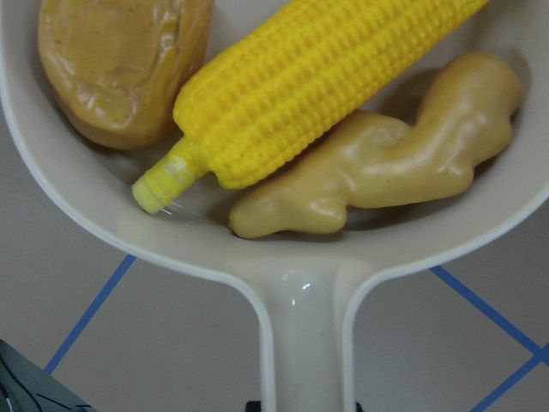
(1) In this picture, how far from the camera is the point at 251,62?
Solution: 148mm
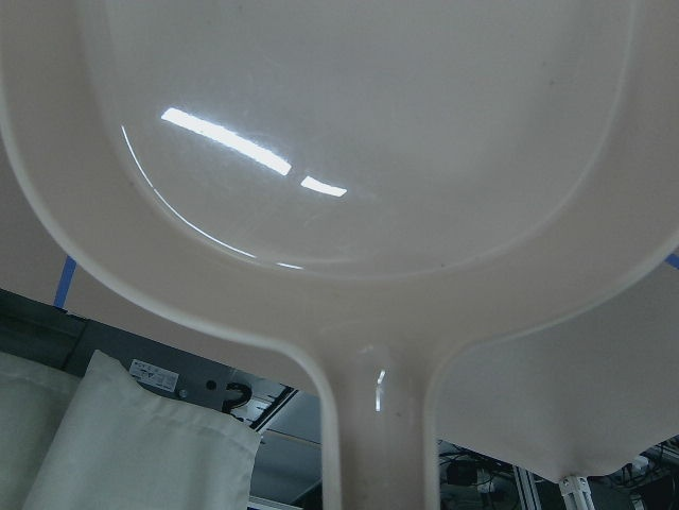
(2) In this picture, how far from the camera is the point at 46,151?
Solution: 133mm
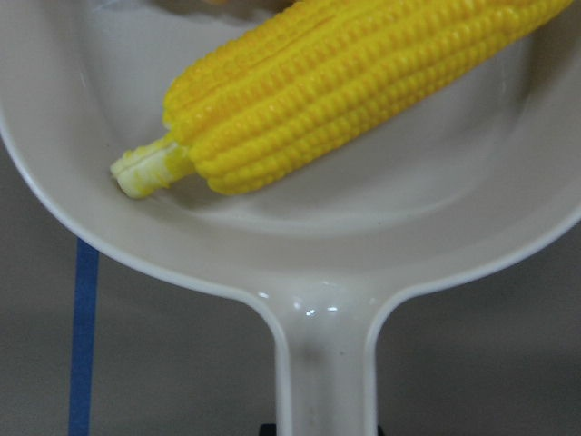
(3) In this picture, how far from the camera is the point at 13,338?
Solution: 198mm
